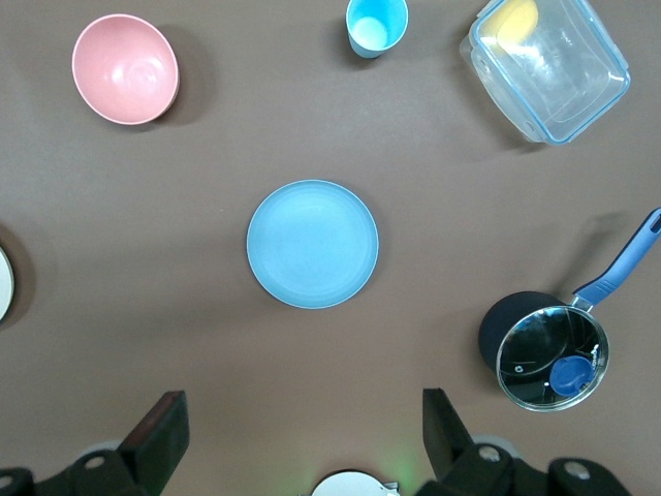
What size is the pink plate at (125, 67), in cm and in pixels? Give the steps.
Real span ~ 13.8 cm
Edges: (90, 105), (160, 34)
Span in the image = sqrt((160 - 90)**2 + (105 - 34)**2) = 100 px
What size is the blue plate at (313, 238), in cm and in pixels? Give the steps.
Real span ~ 20.0 cm
Edges: (247, 244), (377, 244)
Span in the image = 377 - 247 = 130 px
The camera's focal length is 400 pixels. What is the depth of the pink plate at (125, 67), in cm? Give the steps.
Depth = focal length * real span / span in the image = 400 * 13.8 / 100 = 55.2 cm
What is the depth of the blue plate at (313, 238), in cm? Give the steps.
Depth = focal length * real span / span in the image = 400 * 20.0 / 130 = 61.5 cm
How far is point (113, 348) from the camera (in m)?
0.66
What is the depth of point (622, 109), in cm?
59.1
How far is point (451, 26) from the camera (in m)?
0.56
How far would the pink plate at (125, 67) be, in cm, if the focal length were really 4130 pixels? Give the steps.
Depth = focal length * real span / span in the image = 4130 * 13.8 / 100 = 569.9 cm
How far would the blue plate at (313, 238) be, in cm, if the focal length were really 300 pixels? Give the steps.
Depth = focal length * real span / span in the image = 300 * 20.0 / 130 = 46.2 cm
